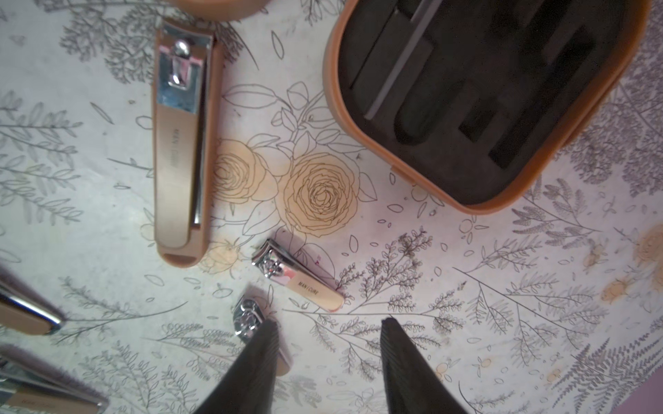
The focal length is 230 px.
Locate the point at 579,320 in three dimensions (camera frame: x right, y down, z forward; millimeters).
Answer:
(197, 85, 182)

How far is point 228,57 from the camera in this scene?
8.9 centimetres

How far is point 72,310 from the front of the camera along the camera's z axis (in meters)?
0.110

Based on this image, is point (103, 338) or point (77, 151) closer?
point (77, 151)

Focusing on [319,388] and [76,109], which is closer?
[76,109]

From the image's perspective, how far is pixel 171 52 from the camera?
7.3 centimetres

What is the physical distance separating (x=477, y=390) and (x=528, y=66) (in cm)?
21.7

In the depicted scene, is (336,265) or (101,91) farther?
(336,265)

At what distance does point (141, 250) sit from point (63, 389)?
0.086m

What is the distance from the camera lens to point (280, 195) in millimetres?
109

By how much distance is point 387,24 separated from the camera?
0.080 m

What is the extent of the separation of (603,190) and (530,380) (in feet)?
0.514

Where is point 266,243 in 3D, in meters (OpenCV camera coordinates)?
(-0.030, 0.018, 0.112)

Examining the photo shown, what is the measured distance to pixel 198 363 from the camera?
132 millimetres

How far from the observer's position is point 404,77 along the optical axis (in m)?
0.087

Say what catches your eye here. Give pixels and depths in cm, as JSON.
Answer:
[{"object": "large brown clipper", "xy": [181, 143], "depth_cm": 8.3}, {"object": "small clipper", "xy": [298, 283], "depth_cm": 11.5}]

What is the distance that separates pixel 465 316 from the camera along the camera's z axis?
0.518 feet

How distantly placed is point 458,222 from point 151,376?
190mm
